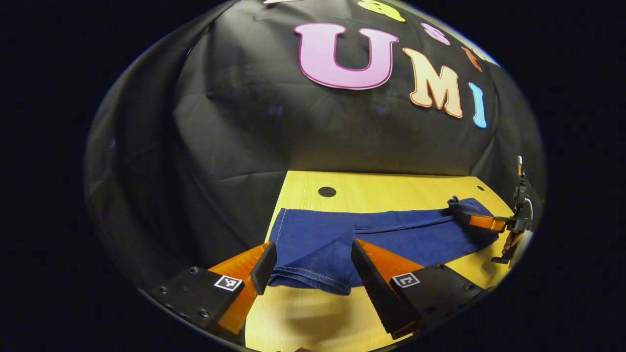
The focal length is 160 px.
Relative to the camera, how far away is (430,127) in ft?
1.45

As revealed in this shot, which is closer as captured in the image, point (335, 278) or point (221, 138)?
point (335, 278)

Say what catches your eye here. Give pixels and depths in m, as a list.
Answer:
- yellow wooden table (391, 188): 0.500 m

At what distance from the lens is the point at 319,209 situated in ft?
1.32

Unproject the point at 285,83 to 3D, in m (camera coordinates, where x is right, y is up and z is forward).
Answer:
(-0.080, 0.321, 0.384)

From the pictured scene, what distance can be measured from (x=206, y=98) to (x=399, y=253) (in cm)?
72.8

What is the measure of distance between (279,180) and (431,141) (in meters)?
0.64

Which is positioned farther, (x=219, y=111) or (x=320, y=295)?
(x=219, y=111)

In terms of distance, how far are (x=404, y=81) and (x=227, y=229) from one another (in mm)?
1023

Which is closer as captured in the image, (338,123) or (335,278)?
(335,278)

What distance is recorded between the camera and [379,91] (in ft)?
1.26

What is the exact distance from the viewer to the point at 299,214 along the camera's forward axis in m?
0.38

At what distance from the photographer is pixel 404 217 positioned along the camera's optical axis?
13.71 inches

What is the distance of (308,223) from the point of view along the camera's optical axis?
0.34m

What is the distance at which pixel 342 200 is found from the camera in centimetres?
44.4

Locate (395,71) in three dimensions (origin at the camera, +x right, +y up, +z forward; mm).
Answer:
(267, 389, 331)

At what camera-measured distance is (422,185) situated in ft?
1.69

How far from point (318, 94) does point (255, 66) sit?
22.8 cm
